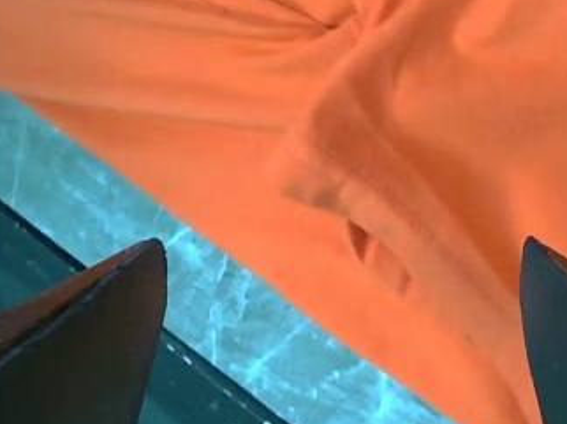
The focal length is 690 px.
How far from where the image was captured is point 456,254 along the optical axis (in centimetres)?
20.8

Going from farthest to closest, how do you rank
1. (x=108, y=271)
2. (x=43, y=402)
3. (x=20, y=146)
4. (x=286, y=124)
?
(x=20, y=146) > (x=286, y=124) > (x=108, y=271) > (x=43, y=402)

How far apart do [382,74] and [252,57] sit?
0.242 feet

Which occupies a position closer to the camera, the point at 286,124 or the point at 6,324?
the point at 6,324

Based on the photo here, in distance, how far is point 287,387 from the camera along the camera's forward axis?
0.307 meters

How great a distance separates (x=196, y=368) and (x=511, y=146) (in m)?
0.201

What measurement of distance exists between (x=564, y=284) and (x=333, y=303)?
16.3cm

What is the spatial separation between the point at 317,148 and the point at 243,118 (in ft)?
0.255

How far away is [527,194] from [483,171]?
0.015 meters

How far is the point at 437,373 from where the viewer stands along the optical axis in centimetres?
25.4

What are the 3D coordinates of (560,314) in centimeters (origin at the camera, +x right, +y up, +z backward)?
(4.6, -1.7, -11.1)

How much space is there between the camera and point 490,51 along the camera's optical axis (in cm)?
19.5

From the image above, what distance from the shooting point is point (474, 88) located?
0.198 metres

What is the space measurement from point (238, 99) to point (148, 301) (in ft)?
0.470

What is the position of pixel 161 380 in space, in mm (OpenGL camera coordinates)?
(-59, -83, -357)

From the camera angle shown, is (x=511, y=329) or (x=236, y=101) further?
(x=236, y=101)

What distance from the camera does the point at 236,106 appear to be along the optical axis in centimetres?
26.9

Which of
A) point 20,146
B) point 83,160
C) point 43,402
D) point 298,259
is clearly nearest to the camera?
point 43,402

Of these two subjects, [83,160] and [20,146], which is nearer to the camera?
[83,160]

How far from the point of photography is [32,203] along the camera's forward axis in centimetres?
38.8

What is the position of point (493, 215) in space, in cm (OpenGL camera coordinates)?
(6.4, -0.1, -20.4)

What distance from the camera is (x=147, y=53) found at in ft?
0.935

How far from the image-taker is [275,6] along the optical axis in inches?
9.90
